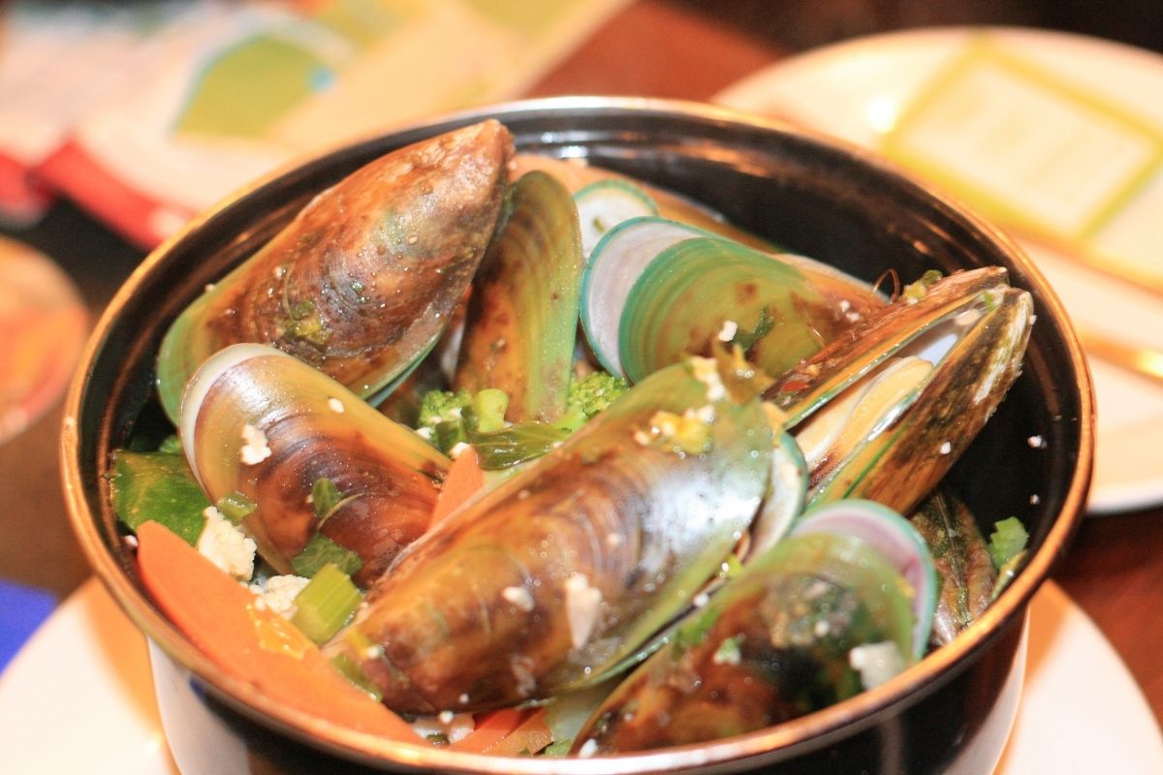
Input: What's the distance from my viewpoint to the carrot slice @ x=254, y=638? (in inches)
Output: 12.6 in
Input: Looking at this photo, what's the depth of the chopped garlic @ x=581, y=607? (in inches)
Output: 12.1 in
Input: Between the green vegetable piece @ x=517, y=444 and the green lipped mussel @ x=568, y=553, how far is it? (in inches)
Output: 2.0 in
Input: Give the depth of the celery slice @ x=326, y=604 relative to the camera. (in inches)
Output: 12.9 in
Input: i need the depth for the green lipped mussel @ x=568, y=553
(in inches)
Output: 12.3 in
